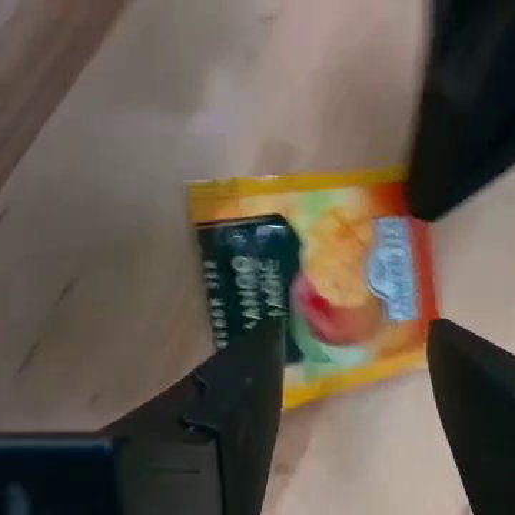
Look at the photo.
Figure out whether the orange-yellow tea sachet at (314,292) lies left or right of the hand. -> left
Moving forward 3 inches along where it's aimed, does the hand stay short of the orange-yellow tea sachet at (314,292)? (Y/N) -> N
